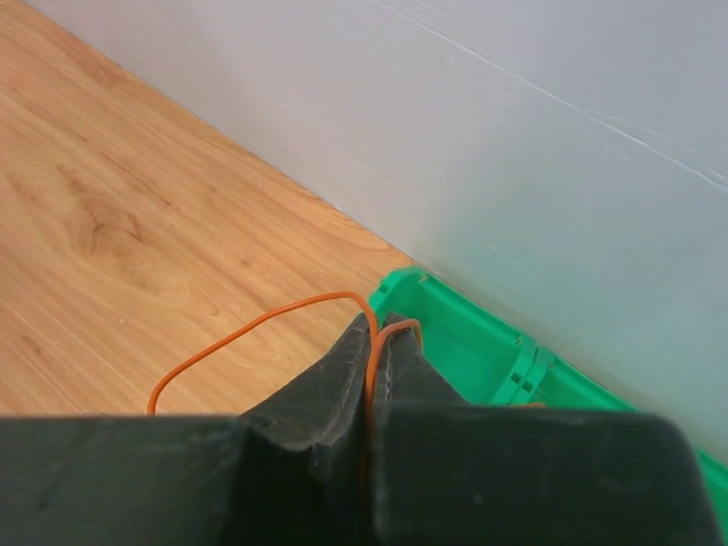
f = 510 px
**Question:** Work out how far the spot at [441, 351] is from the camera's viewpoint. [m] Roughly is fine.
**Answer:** I'd say 0.43 m.

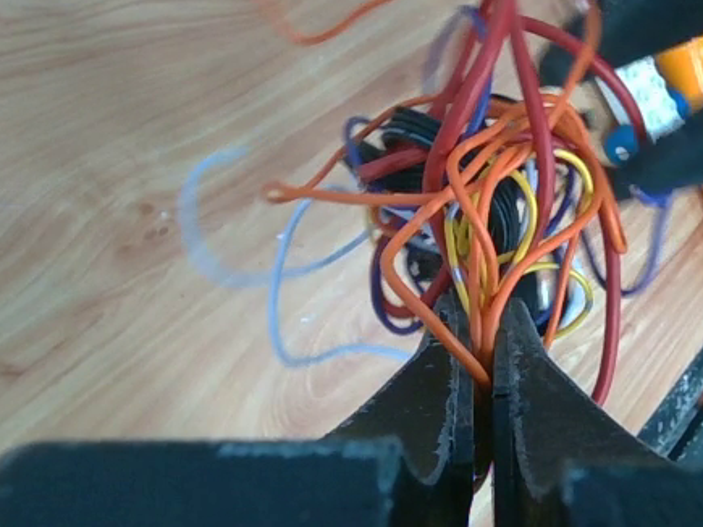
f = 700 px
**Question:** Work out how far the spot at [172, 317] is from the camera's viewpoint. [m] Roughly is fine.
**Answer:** I'd say 0.32 m.

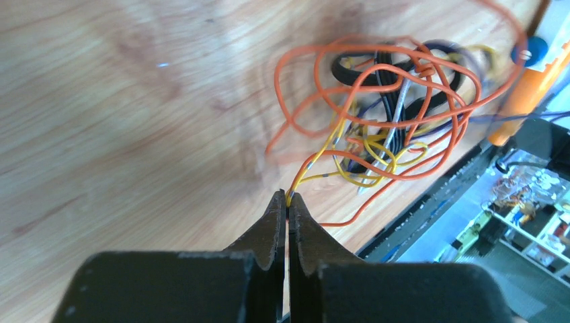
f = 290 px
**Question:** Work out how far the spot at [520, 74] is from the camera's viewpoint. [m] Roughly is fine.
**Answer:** I'd say 0.35 m.

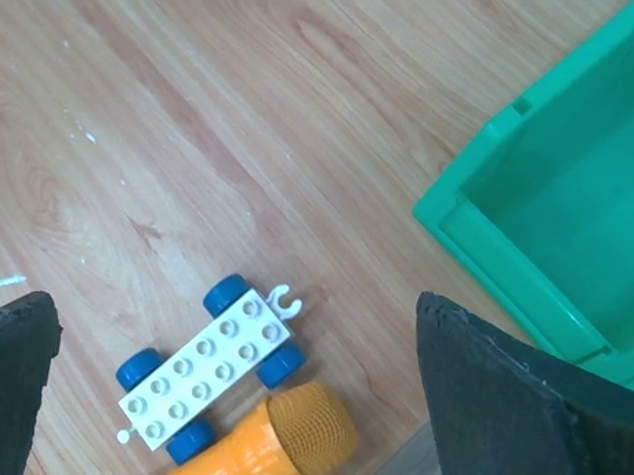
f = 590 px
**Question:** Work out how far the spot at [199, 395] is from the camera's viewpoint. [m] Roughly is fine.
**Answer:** I'd say 0.30 m.

